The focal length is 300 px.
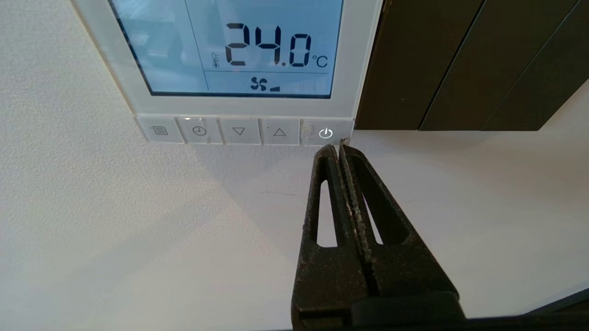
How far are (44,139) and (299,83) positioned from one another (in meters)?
0.13

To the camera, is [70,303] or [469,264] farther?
[70,303]

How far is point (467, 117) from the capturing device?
0.396 ft

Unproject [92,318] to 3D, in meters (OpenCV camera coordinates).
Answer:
(-0.242, 0.177, 0.348)

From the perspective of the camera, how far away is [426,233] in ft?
0.73

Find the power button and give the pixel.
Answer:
(326, 133)

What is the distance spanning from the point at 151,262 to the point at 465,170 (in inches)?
9.45

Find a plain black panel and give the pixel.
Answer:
[413,69]

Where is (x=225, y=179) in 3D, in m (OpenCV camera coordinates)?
(-0.041, 0.006, 0.169)

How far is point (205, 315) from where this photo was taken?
35.2 centimetres

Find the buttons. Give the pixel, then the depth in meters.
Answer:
(239,131), 0.113 meters

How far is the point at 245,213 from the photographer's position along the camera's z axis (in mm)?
194

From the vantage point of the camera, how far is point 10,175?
0.522 ft

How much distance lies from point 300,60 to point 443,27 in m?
0.04

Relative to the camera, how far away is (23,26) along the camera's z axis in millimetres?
101

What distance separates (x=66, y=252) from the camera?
224 mm

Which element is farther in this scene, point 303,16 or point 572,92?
point 572,92

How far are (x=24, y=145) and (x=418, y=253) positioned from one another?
0.18 metres

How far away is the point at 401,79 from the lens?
0.10 meters

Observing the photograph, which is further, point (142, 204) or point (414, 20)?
point (142, 204)
